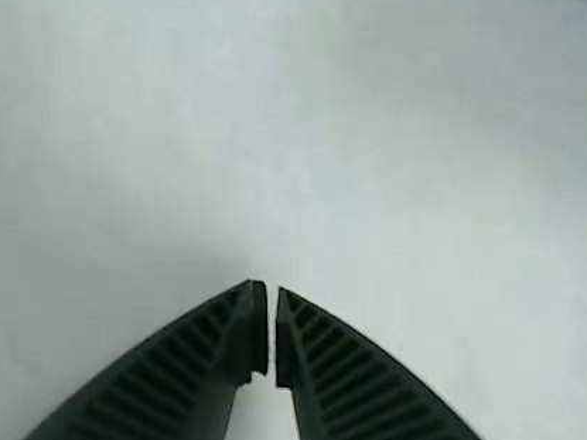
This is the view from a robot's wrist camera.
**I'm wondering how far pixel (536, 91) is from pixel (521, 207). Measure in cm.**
Close to 3 centimeters.

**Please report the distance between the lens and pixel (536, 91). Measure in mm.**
144 millimeters or so.

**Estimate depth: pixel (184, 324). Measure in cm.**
About 11 centimeters.

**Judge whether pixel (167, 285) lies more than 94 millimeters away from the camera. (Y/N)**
Y

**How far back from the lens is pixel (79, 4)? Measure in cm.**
It's 14 centimeters away.

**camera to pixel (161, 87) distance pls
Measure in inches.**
That's 6 inches.

